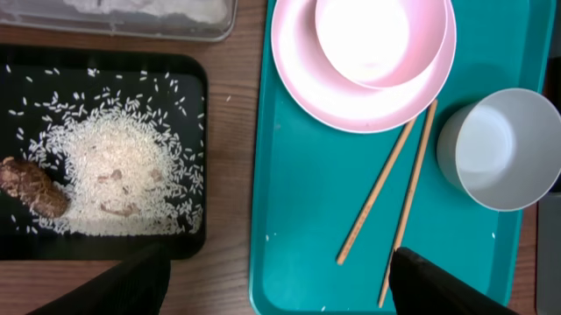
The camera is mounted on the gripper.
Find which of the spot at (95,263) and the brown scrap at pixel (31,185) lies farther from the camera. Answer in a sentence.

Between the spot at (95,263) and the brown scrap at pixel (31,185), the greater distance from the camera belongs to the spot at (95,263).

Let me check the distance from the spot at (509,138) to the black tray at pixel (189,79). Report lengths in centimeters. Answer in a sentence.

The black tray at pixel (189,79) lies at a distance from the spot at (509,138) of about 35.5 centimetres.

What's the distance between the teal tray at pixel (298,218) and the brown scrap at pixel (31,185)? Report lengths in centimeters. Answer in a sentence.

The Euclidean distance from the teal tray at pixel (298,218) to the brown scrap at pixel (31,185) measures 25.2 centimetres.

